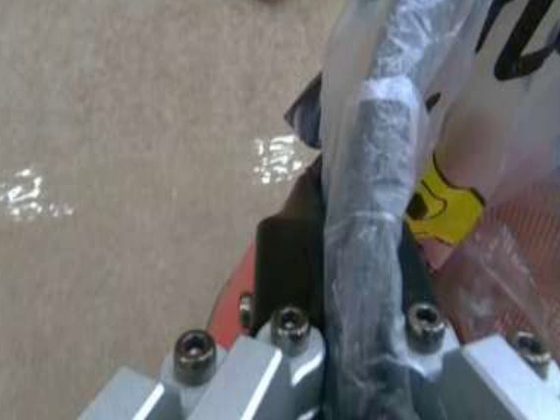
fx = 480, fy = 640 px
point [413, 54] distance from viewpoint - 105 millimetres
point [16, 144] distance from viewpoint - 468 millimetres
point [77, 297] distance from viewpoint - 436 millimetres
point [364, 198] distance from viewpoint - 100 millimetres
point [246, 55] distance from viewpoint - 566 millimetres
